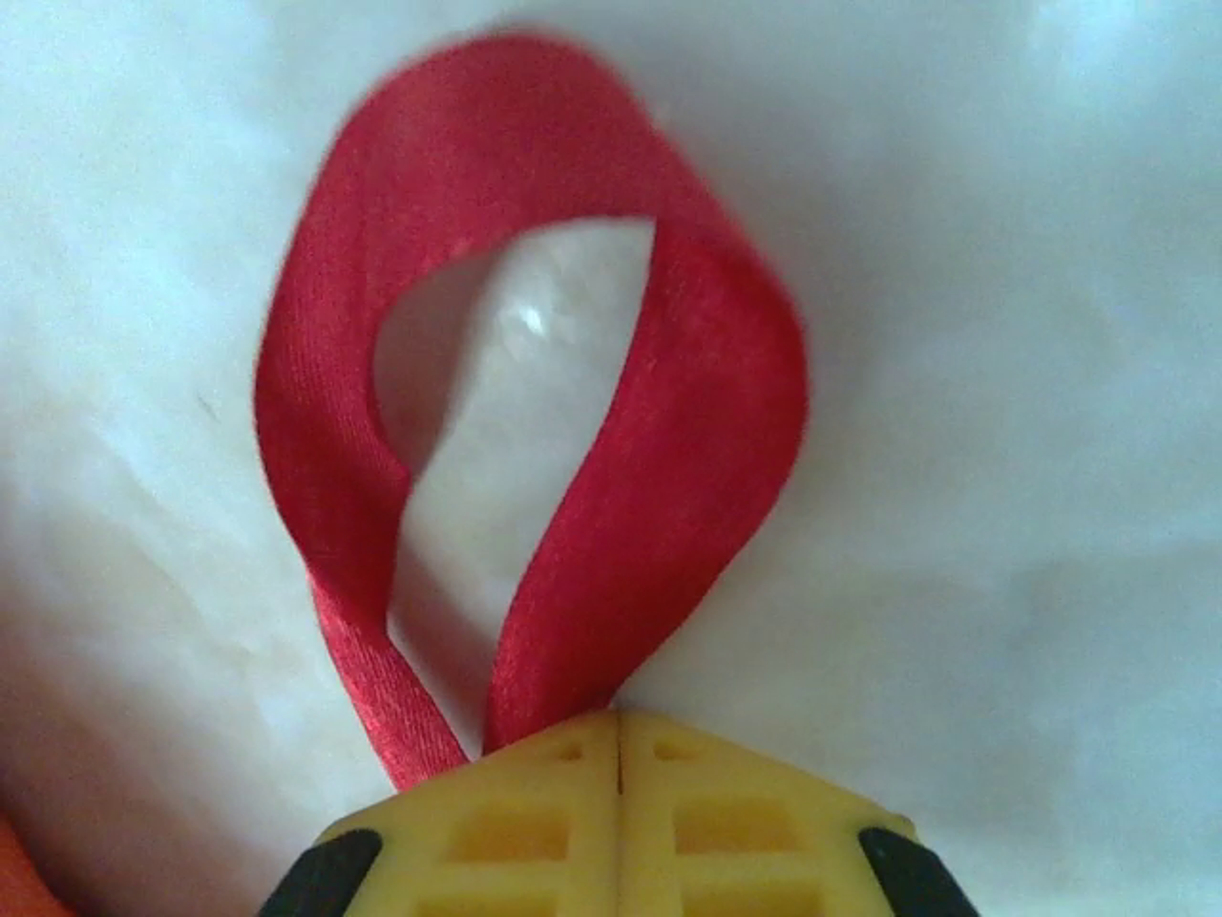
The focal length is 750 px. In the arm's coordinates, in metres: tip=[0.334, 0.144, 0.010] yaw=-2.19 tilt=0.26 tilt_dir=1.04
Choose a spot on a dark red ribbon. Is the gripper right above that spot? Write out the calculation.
Dark red ribbon: at (506, 134)
Going straight down, the gripper lands at: (621, 734)
Gap right in the picture ≈ -0.010 m
Gap up in the picture ≈ 0.070 m
Picture right, in the arm's axes = (cos(yaw), sin(yaw)) = (cos(-2.19), sin(-2.19)) = (-0.580, -0.814)
Picture up, in the arm's axes = (-sin(yaw), cos(yaw)) = (0.814, -0.580)
Move = gap right × picture right + gap up × picture up = -0.010 × (-0.580, -0.814) + 0.070 × (0.814, -0.580) = (0.063, -0.032) m
New position = tip + move = (0.334, 0.144) + (0.063, -0.032) = (0.397, 0.112) m
Length of the move = √(0.063² + (-0.032)²) = 0.071 m
Lined up (within 0.02 m)? 0.071 ≥ 0.02, so no
